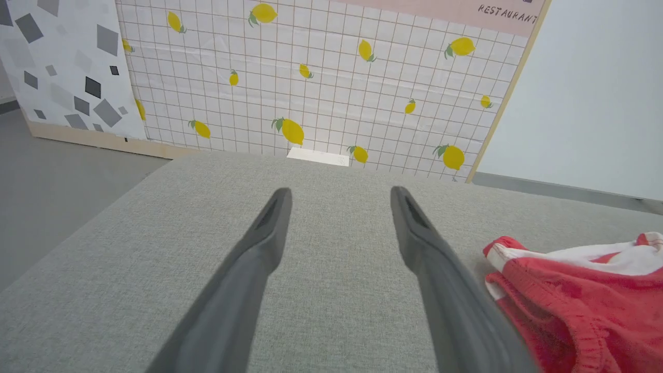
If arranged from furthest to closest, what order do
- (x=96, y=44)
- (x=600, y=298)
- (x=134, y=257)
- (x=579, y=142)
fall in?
1. (x=579, y=142)
2. (x=96, y=44)
3. (x=134, y=257)
4. (x=600, y=298)

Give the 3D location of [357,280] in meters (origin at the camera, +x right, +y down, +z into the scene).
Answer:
(0.027, 0.096, 0.238)

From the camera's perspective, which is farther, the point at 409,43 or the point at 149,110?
the point at 149,110

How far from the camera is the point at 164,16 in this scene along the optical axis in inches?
30.36

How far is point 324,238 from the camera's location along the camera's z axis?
279 millimetres

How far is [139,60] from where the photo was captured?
0.848 metres

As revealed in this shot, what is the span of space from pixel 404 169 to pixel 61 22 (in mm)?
1280

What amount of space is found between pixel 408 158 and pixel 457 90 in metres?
0.277

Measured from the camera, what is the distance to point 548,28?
83.0cm

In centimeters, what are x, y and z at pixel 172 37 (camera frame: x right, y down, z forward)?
(-49.9, -44.8, 80.1)

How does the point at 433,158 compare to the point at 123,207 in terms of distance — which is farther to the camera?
the point at 433,158

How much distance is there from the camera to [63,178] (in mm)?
886

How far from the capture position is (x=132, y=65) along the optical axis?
85.7 cm

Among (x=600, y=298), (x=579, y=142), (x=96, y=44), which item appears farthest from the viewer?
(x=579, y=142)

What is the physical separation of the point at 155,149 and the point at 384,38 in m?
0.974

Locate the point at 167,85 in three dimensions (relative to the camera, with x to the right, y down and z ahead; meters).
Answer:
(-0.568, -0.322, 0.888)

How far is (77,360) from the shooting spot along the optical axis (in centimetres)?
16.3

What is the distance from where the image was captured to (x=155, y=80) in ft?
2.891

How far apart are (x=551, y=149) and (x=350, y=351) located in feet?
4.242

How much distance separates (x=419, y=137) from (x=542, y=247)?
645mm

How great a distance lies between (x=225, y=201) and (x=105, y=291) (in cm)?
14.5

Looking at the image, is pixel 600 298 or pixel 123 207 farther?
pixel 123 207

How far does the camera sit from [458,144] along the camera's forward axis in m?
0.902
